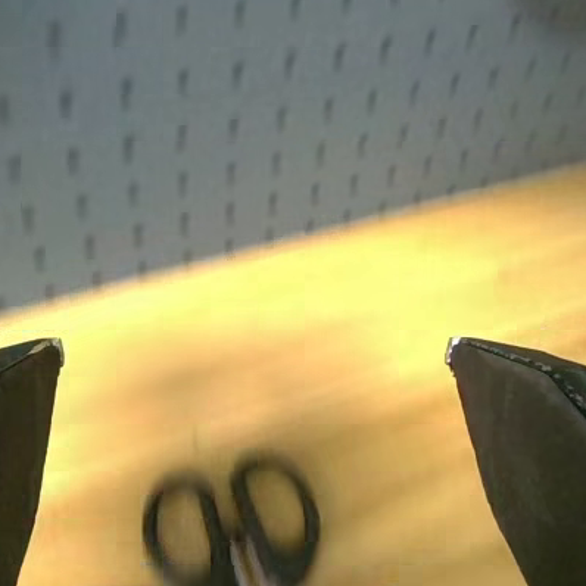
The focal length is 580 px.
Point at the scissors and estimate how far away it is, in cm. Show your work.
Location: (226, 577)
Endpoints: (165, 479), (306, 575)
Span in pixels = sqrt((306 - 165)^2 + (575 - 479)^2) = 171 px
Real span: about 6.0 cm
Distance from the camera = focal length * real span / span in pixels = 580 * 6.0 / 171 = 20.4 cm
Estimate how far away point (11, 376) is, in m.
0.081
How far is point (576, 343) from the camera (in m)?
0.269
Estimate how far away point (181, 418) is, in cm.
23.7
